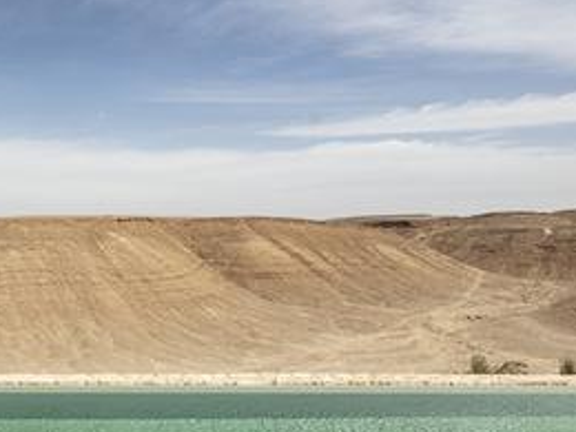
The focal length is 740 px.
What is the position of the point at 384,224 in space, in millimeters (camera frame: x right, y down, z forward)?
(9958, 1105, 82167)

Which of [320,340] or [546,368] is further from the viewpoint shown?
[320,340]

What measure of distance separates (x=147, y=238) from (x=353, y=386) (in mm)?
21052

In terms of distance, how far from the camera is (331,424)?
13659 mm

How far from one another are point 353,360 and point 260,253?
53.4ft

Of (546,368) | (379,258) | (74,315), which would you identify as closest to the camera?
(546,368)

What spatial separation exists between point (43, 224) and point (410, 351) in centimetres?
1807

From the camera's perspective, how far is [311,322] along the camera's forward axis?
28677mm

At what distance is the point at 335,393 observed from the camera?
15.9 metres

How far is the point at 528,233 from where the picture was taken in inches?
2330

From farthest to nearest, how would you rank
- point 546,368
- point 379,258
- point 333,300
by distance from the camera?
1. point 379,258
2. point 333,300
3. point 546,368

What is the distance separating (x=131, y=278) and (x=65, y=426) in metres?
16.7

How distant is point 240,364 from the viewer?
70.4 feet

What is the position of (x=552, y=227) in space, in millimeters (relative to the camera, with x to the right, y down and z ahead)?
(20524, 1038, 62611)

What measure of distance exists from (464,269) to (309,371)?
28584 millimetres

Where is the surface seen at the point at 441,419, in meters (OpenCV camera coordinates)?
(2.81, 3.84, 14.30)

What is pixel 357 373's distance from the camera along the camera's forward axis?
63.3 feet

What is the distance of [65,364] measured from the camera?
2054cm

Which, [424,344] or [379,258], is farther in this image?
[379,258]

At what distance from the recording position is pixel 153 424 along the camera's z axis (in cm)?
1322

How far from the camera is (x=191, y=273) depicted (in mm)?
32510

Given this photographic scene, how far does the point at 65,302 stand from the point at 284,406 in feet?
44.5
